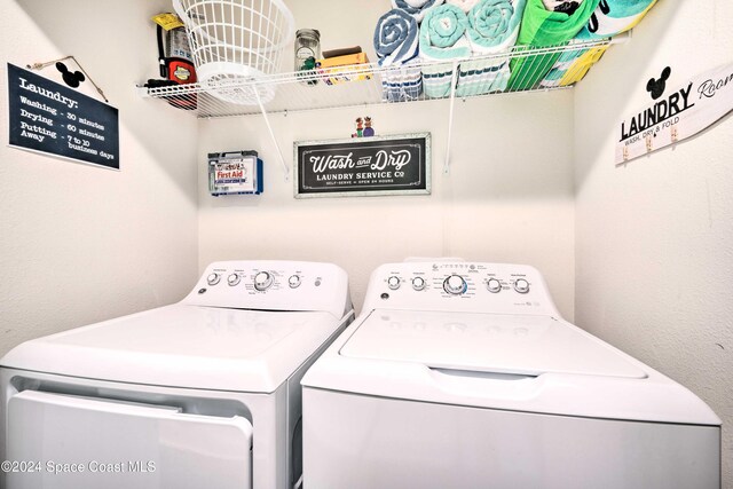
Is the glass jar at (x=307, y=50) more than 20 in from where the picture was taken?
yes
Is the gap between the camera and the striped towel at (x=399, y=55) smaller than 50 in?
yes
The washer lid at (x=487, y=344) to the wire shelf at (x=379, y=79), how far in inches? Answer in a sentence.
It comes to 34.0 in.
